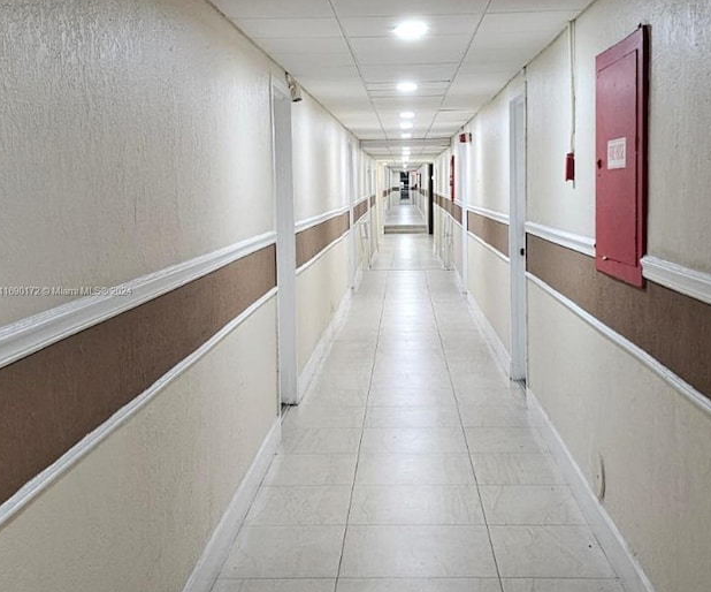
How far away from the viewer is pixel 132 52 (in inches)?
91.8

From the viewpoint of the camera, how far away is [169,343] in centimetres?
265

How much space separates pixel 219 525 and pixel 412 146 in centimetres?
1110

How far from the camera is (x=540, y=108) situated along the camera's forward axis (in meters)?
4.80

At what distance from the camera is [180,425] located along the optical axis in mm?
2771

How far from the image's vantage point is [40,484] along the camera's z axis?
168cm

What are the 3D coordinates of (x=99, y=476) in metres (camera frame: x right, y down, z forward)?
(-0.61, 0.43, 2.02)

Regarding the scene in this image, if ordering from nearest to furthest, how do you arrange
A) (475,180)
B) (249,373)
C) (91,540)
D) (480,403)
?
(91,540), (249,373), (480,403), (475,180)

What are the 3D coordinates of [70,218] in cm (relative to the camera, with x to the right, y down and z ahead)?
(-63, -17, 187)

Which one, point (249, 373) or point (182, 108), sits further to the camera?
point (249, 373)

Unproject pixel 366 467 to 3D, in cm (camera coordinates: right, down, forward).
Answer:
(6, 90, 447)

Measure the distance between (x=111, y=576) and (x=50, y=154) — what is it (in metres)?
1.05

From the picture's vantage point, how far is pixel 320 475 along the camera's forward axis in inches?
172

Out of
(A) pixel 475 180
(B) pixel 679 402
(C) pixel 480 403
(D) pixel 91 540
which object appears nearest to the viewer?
(D) pixel 91 540

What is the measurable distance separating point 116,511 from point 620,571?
1911mm

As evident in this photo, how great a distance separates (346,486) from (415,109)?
4.66 m

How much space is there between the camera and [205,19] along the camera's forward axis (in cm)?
318

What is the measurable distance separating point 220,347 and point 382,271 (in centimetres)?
1063

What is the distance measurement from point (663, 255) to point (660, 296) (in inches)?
4.9

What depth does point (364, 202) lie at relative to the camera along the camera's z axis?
14.7m

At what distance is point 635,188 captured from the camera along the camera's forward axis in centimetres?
278

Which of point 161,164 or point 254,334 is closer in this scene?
point 161,164

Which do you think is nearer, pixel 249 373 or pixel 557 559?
pixel 557 559
